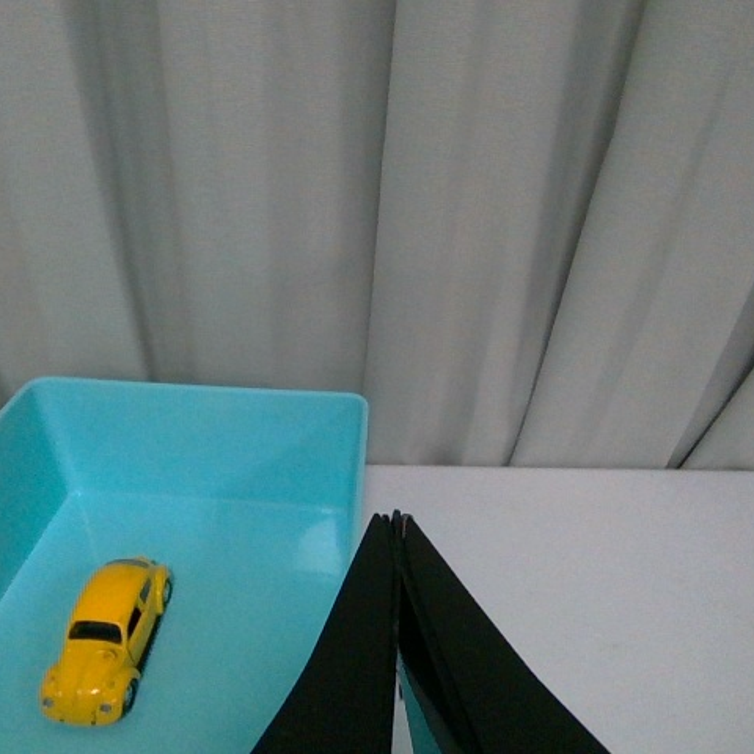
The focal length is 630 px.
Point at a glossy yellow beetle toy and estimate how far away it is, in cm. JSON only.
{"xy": [91, 687], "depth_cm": 32.4}
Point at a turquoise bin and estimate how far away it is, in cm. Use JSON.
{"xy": [52, 519], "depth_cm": 46.7}
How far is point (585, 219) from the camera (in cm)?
38.3
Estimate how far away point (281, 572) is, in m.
0.430
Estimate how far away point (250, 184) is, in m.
0.382
